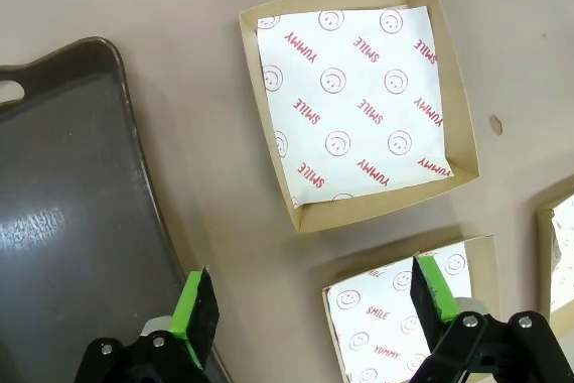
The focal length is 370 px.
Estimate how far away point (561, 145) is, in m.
0.283
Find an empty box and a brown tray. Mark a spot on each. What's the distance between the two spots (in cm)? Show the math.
Empty box: pixel (352, 100), depth ≈ 25.6 cm
Brown tray: pixel (60, 242), depth ≈ 23.6 cm
Difference in the image plane ≈ 25.3 cm
Depth difference = 25.6 − 23.6 = 2.0 cm
Total distance = √(difference in the image plane² + depth difference²) = √(25.3² + 2.0²) = 25.4 cm
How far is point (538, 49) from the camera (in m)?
0.272
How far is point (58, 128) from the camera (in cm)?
23.0
